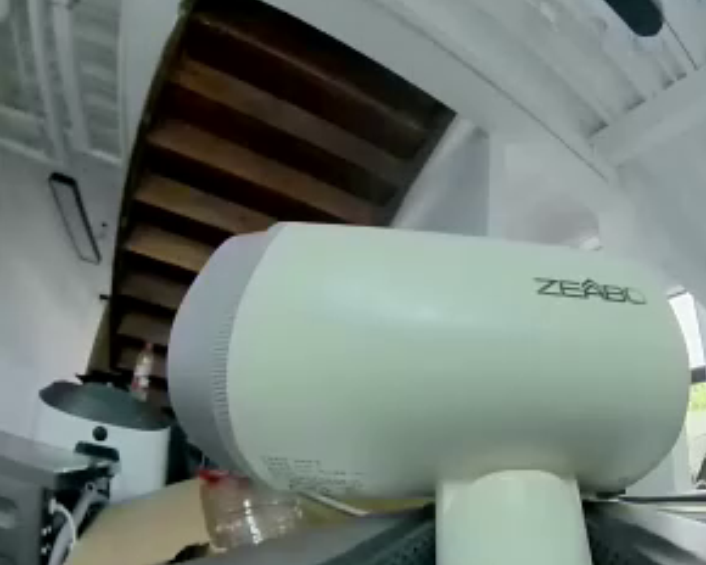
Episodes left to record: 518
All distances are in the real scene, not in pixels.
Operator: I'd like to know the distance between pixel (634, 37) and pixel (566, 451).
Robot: Roughly 186.1 cm.
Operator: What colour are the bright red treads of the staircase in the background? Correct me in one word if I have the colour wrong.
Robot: Brown
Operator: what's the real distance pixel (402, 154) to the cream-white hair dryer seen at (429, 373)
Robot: Roughly 189.3 cm.
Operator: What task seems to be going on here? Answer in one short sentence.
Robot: A hair dryer seems to be being held or handled close to the camera.
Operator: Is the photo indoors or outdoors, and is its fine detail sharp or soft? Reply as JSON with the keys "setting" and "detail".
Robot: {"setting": "indoors", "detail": "soft"}
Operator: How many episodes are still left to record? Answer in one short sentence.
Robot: There are 518 episodes left to record.
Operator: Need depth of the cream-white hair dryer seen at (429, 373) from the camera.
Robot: Roughly 7.3 cm.
